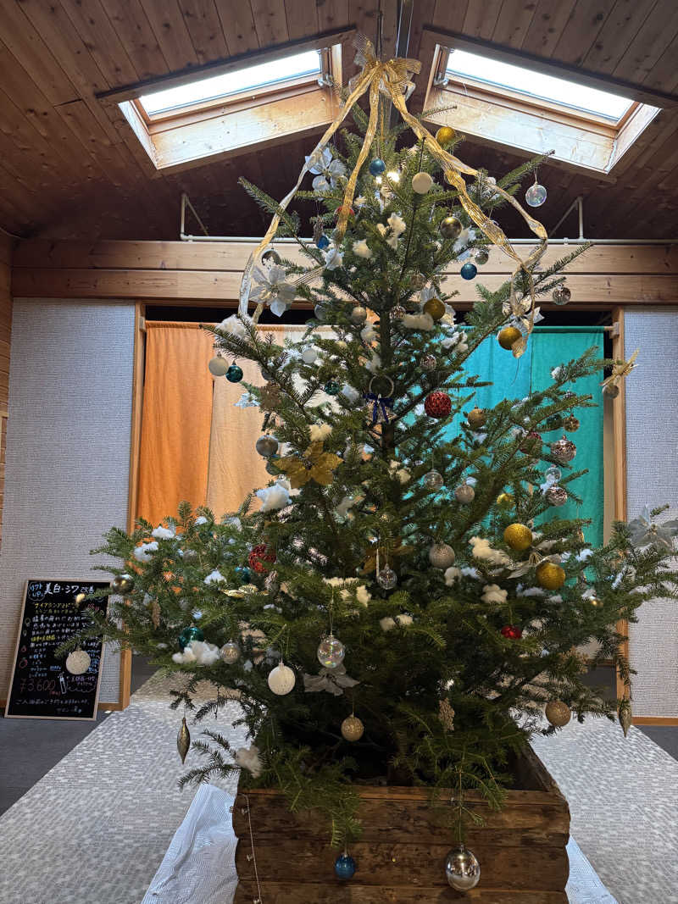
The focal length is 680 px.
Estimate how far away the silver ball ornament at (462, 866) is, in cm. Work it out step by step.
Edge pixels: (462, 846), (462, 892)
Physical size ≈ 8.8 cm
Size in the image = 892 − 846 = 46 px
Depth = focal length × physical size ÷ size in the image = 680 × 8.8 ÷ 46 = 130.1 cm
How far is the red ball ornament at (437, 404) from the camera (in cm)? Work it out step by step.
Edge pixels: (438, 391), (438, 420)
Physical size ≈ 6.5 cm
Size in the image = 420 − 391 = 29 px
Depth = focal length × physical size ÷ size in the image = 680 × 6.5 ÷ 29 = 152.4 cm
